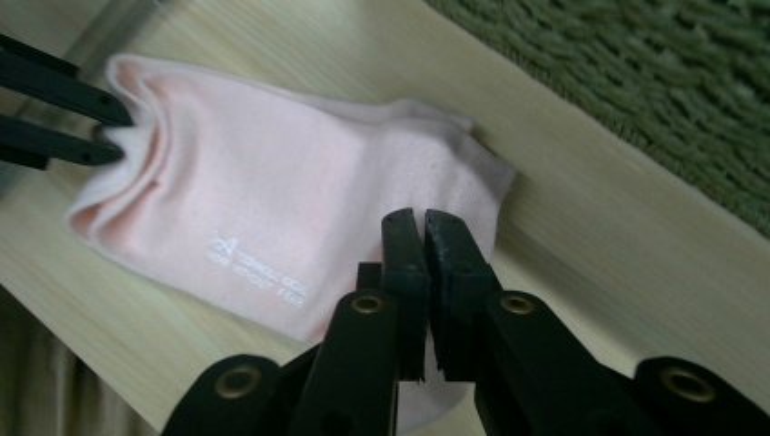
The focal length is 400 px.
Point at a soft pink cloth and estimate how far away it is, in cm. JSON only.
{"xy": [266, 171], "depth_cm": 14.2}
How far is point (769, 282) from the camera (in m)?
0.14
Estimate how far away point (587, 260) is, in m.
0.14
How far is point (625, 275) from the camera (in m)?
0.14
